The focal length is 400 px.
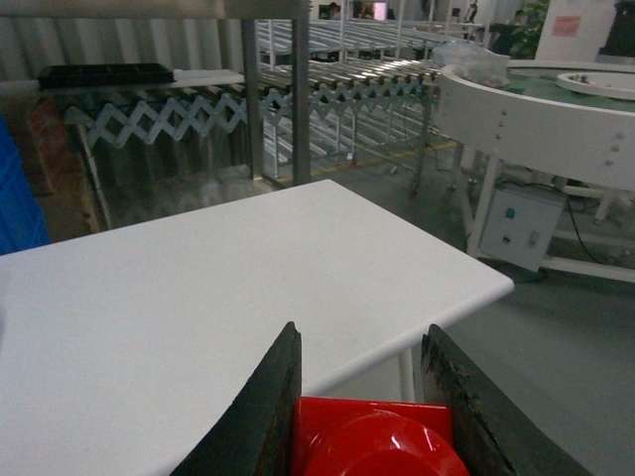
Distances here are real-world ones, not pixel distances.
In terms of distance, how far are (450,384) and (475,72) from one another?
2.012m

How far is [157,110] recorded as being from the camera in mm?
1569

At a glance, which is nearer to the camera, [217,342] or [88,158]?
[217,342]

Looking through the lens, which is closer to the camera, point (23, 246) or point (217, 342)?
point (217, 342)

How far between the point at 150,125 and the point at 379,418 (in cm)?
177.3

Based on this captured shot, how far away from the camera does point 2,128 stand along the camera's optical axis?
821 mm

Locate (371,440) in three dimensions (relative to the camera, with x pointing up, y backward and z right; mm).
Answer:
(-33, -67, 8)

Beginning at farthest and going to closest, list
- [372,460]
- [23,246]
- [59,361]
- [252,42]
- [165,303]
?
[252,42] → [23,246] → [165,303] → [59,361] → [372,460]

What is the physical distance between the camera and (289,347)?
0.275 feet

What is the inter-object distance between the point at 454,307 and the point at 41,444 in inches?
19.24

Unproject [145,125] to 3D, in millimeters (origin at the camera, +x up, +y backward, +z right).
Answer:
(500, -1594, -726)

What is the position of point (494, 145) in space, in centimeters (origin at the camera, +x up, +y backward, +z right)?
(41.7, -158.6, 68.1)

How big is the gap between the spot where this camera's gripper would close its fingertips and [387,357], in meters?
0.399

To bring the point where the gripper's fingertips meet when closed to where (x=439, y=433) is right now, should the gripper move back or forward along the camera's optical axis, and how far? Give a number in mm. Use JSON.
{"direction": "back", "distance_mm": 22}

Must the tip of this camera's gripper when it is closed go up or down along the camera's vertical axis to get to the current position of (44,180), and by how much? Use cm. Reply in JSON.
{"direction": "up", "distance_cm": 19.6}

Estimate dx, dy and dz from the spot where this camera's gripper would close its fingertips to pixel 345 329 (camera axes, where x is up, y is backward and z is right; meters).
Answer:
(-0.081, -0.406, 0.018)

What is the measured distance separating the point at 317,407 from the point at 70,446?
400 millimetres

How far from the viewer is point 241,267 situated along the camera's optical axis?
2.064ft

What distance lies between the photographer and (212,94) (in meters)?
1.694

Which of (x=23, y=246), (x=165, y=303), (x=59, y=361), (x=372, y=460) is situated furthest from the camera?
(x=23, y=246)

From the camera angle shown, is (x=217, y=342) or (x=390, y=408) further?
(x=217, y=342)

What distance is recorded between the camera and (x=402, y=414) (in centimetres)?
7.9

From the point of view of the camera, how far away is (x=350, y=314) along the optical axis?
20.94 inches

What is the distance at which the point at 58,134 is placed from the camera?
1146 mm

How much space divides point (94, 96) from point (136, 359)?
143.3 cm

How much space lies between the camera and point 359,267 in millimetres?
633

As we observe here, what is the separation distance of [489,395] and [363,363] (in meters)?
0.404
